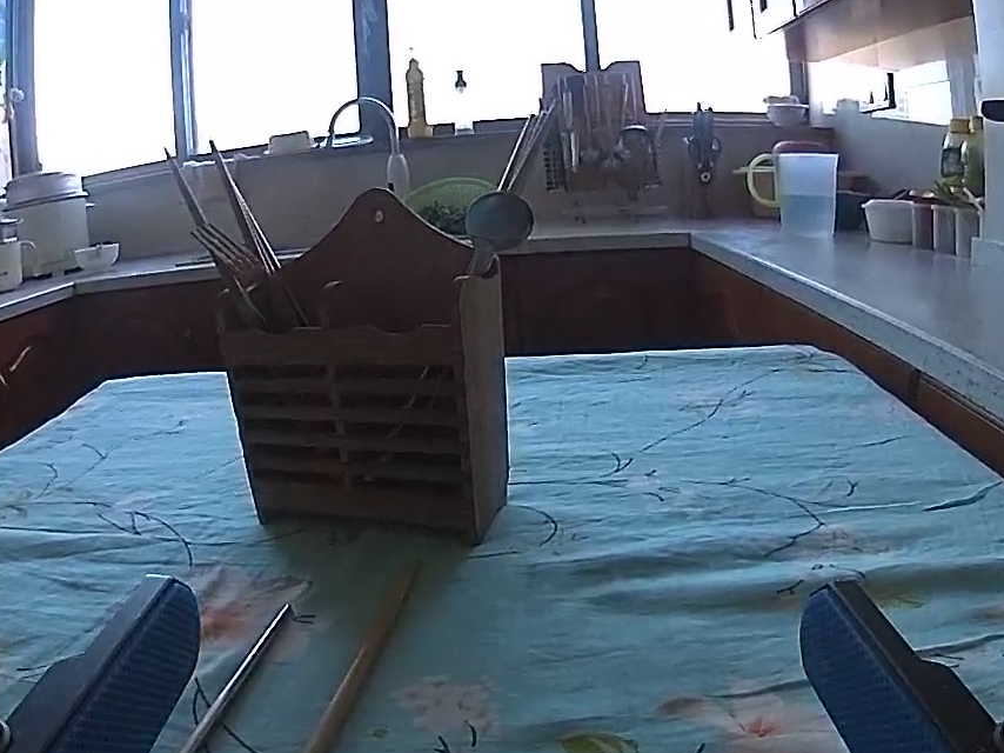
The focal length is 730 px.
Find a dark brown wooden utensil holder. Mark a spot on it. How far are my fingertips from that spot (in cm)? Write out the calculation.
Where the fingertips would meet: at (500, 571), depth ~ 12.9 cm
Dark brown wooden utensil holder: at (377, 411), depth ~ 35.4 cm
Ahead = object depth - fingertip depth = 35.4 - 12.9 = 22.5 cm
Right of the fingertips ~ -5.8 cm
Down from the fingertips ~ -1.7 cm
Total distance = sqrt(ahead**2 + right**2 + down**2) = sqrt(22.5**2 + (-5.8)**2 + (-1.7)**2) = 23.3 cm
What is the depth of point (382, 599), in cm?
31.0
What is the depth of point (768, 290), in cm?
89.8
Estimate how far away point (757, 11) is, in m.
1.492
